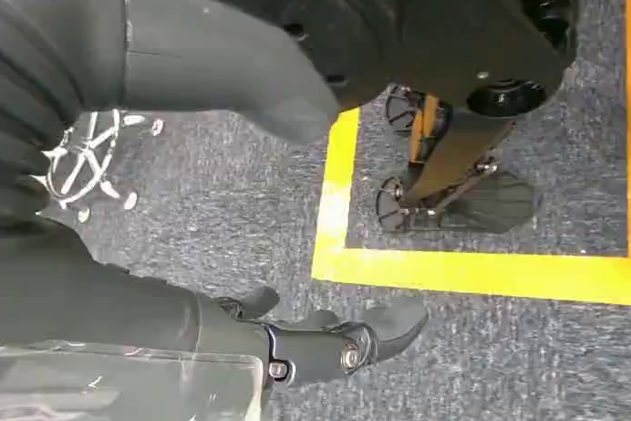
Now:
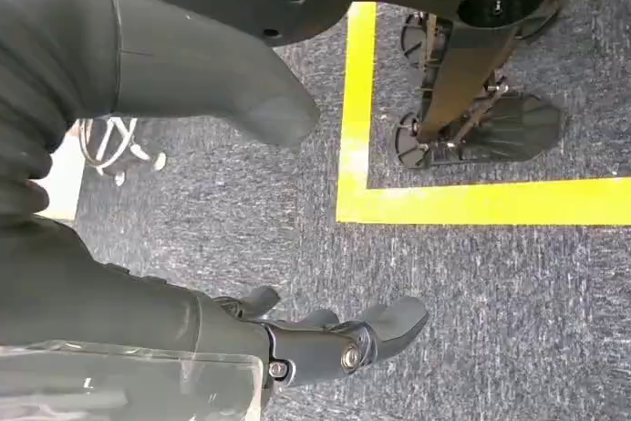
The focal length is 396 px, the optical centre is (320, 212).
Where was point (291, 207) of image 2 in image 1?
[265, 260]
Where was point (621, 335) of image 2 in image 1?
[593, 414]
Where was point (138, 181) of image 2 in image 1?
[103, 219]
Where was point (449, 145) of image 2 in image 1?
[430, 212]
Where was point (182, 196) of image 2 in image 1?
[150, 239]
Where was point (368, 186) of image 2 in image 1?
[346, 245]
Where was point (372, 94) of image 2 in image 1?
[355, 155]
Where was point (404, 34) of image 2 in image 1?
[389, 103]
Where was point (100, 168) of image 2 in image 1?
[64, 202]
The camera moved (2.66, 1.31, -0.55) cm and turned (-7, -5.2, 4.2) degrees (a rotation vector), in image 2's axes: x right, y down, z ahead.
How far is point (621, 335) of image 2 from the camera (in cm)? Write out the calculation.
Same point in image 1: (593, 414)
Lens distortion: small
Corrected for the turn = (593, 414) rotated by (7, 5.2, -4.2) degrees = (646, 346)
Shift in x = 646 - 621 = 25 px
Pixels from centre = 646 - 320 = 326 px
Depth = (focal length * move right - pixels from centre * move ahead) / shift = (396 * 2.66 - 326 * (-0.55)) / 25 = (1053.36 - (-179.3)) / 25 = 1232.66 / 25 = 49.3 cm
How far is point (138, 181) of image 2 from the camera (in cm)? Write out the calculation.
Same point in image 1: (103, 219)
Lens distortion: small
Corrected for the turn = (103, 219) rotated by (7, 5.2, -4.2) degrees = (146, 185)
Shift in x = 146 - 138 = 8 px, too small to triangulate
Depth by eye ≈ 115.2 cm
